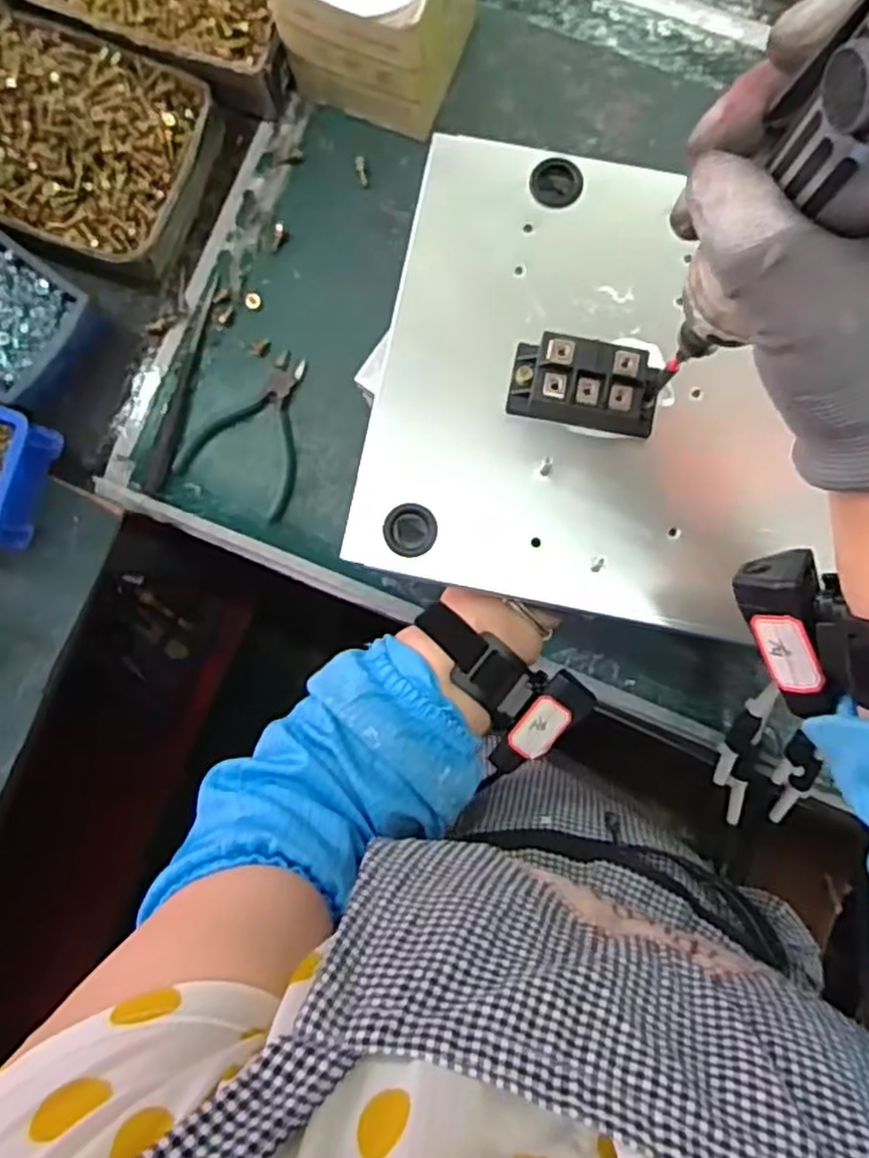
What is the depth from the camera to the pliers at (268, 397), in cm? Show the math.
Opposite edges: (174, 472), (304, 359)
Actual size across the view: about 12.4 cm
Apparent size = sqrt((304 - 174)^2 + (472 - 359)^2) = 172 px
Focal length: about 740 px
Distance from the camera = focal length * actual size / apparent size = 740 * 12.4 / 172 = 53.3 cm
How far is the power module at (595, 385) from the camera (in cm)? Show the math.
Opposite edges: (512, 369), (657, 399)
Actual size across the view: about 7.9 cm
Apparent size = sqrt((657 - 512)^2 + (399 - 369)^2) = 148 px
Distance from the camera = focal length * actual size / apparent size = 740 * 7.9 / 148 = 39.5 cm
